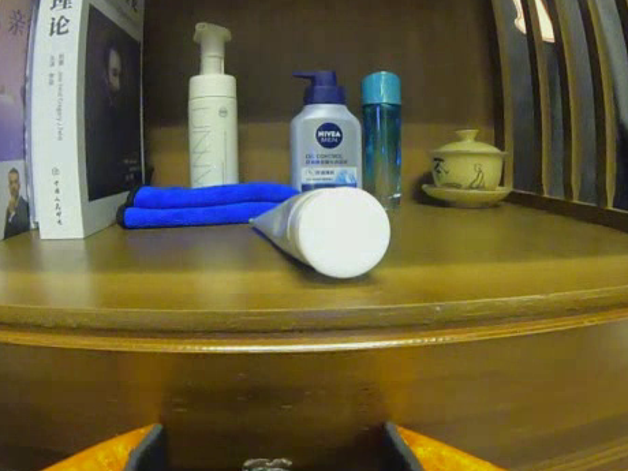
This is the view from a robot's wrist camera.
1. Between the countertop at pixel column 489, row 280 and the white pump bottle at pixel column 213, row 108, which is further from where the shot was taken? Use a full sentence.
Comparing the white pump bottle at pixel column 213, row 108 with the countertop at pixel column 489, row 280, the object at greater depth is the white pump bottle.
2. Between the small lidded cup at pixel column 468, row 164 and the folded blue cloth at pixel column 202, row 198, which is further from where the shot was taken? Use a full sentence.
Comparing the folded blue cloth at pixel column 202, row 198 with the small lidded cup at pixel column 468, row 164, the object at greater depth is the small lidded cup.
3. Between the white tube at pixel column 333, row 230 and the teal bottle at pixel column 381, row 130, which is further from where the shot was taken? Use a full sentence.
Comparing the teal bottle at pixel column 381, row 130 with the white tube at pixel column 333, row 230, the object at greater depth is the teal bottle.
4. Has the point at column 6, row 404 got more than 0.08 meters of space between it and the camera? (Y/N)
Y
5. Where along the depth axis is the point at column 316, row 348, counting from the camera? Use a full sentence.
In this image, the depth of the point at column 316, row 348 is roughly 13.0 centimeters.
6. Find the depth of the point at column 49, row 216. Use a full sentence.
The camera is separated from the point at column 49, row 216 by 26.1 centimeters.
